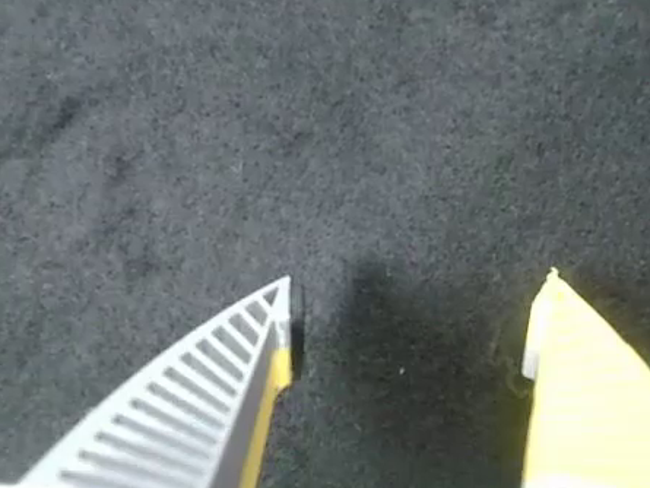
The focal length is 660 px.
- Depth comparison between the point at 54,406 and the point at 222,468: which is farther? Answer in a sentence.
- The point at 54,406 is farther.
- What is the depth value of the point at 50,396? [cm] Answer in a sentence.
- I'd say 15.5 cm.
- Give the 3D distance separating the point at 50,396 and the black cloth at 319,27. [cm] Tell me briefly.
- Just about 10.2 cm.
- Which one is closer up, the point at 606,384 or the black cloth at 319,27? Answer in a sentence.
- The point at 606,384 is the nearer one.
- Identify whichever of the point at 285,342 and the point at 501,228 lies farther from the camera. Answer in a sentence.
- The more distant is the point at 501,228.
